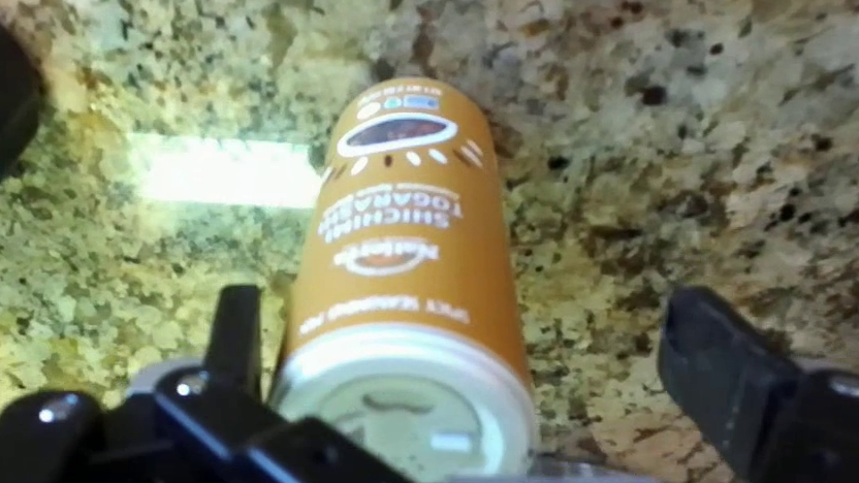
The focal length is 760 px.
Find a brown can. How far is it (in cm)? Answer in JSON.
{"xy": [405, 352], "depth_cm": 12.8}
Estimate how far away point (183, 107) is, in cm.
22.8
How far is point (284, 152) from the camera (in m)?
0.233
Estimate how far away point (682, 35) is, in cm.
19.9
